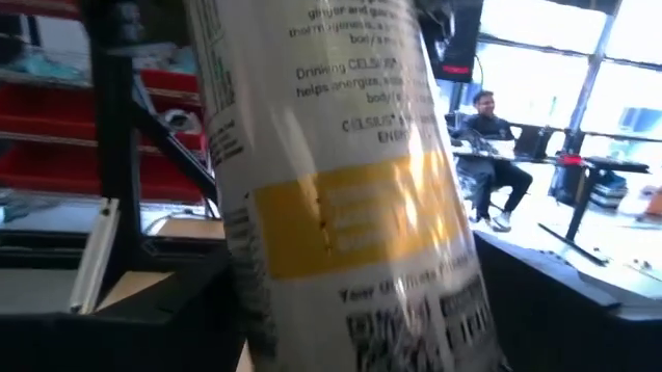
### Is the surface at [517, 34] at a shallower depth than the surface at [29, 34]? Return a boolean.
false

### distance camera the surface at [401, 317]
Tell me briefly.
The surface at [401, 317] is at a depth of 0.06 metres.

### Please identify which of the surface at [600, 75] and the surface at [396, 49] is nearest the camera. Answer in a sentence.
Between the surface at [396, 49] and the surface at [600, 75], the nearer to the camera turns out to be the surface at [396, 49].

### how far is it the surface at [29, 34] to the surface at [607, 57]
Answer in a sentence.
The Euclidean distance from the surface at [29, 34] to the surface at [607, 57] measures 4.53 metres.

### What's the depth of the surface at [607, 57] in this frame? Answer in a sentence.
Measured from the camera, the surface at [607, 57] is 3.11 metres away.

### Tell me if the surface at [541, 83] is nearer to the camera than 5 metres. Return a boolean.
true

